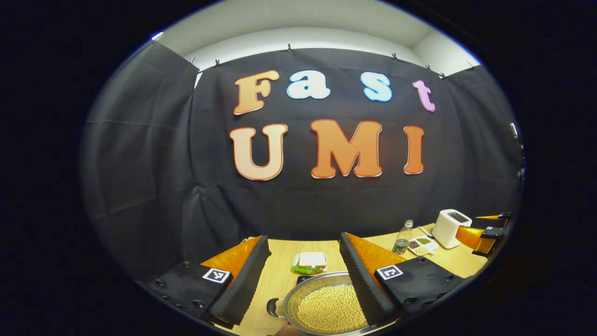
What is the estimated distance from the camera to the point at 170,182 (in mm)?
556

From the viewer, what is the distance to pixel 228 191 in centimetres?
74.1

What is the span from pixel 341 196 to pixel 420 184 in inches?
18.58

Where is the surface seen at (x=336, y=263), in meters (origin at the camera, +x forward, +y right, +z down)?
(0.533, 0.170, 0.485)

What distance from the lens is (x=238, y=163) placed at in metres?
0.705

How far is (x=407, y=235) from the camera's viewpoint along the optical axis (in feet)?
1.400

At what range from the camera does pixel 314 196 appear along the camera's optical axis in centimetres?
69.1

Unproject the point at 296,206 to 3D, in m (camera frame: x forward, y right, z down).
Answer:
(0.712, -0.011, 0.210)

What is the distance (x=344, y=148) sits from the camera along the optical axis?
63.5cm

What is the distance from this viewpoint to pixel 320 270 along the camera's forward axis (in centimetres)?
46.3

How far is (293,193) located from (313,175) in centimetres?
14.0

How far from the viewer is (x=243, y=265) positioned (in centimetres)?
7.3

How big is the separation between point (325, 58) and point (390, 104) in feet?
1.483

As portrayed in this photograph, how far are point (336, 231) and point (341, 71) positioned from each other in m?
0.972
